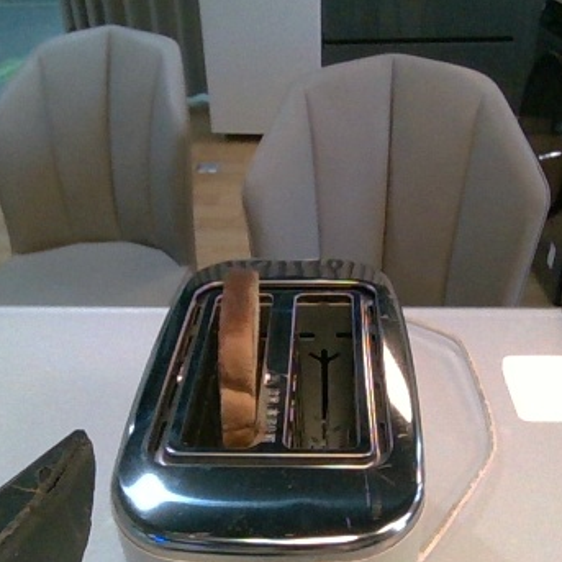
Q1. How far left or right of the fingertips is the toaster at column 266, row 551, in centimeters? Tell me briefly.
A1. Best guess: 2.6 cm to the left.

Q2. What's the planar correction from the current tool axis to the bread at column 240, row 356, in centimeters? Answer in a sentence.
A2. It's 4.3 cm to the left and 11.7 cm down in the gripper's frame.

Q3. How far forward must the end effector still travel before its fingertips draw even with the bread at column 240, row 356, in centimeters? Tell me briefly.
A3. Something like 20.1 cm.

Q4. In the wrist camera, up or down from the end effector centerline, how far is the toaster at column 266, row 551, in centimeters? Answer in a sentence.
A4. Go 15.2 cm down.

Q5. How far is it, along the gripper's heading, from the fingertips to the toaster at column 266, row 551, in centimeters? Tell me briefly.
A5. Approximately 10.9 cm.

